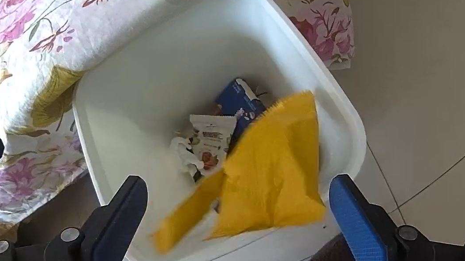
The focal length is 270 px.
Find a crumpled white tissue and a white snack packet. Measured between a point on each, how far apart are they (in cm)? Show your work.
Crumpled white tissue: at (184, 152), depth: about 40.7 cm
White snack packet: at (213, 138), depth: about 41.1 cm
Gap across the image: about 4.9 cm
Depth gap = 41.1 - 40.7 = 0.4 cm
Straight-line distance = sqrt(gap across the image^2 + depth gap^2) = sqrt(4.9^2 + 0.4^2) = 4.9 cm
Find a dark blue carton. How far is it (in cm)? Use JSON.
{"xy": [241, 100], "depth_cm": 41.4}
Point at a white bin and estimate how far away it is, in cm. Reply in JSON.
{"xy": [343, 114], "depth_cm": 19.9}
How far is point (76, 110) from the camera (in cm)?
23.8
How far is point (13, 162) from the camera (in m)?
0.224
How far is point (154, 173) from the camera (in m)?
0.335
